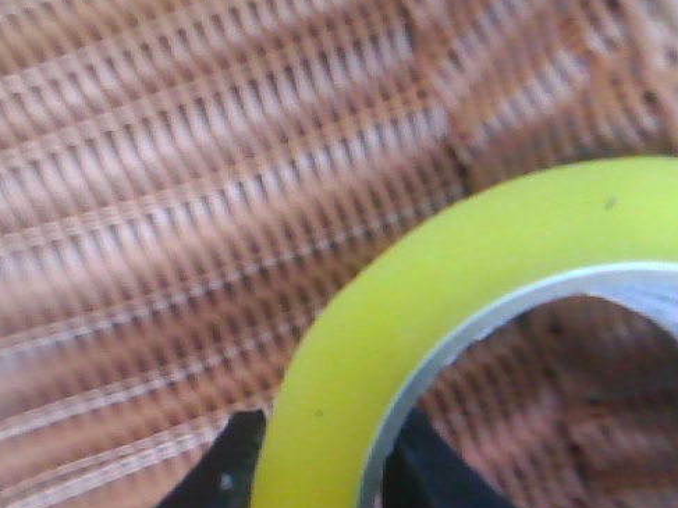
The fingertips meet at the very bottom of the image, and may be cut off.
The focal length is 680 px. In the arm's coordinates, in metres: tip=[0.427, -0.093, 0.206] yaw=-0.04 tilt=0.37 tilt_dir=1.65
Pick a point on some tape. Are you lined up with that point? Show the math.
Tape: at (659, 235)
Going straight down, the gripper lands at: (321, 493)
Gap right in the picture ≈ 0.044 m
Gap up in the picture ≈ 0.043 m
Picture right, in the arm's axes = (cos(yaw), sin(yaw)) = (cos(-0.04), sin(-0.04)) = (0.999, -0.040)
Picture up, in the arm's axes = (-sin(yaw), cos(yaw)) = (0.040, 0.999)
Move = gap right × picture right + gap up × picture up = 0.044 × (0.999, -0.040) + 0.043 × (0.040, 0.999) = (0.046, 0.041) m
New position = tip + move = (0.427, -0.093) + (0.046, 0.041) = (0.473, -0.052) m
Distance to move = √(0.046² + 0.041²) = 0.062 m
Lined up (within 0.02 m)? 0.062 ≥ 0.02, so no
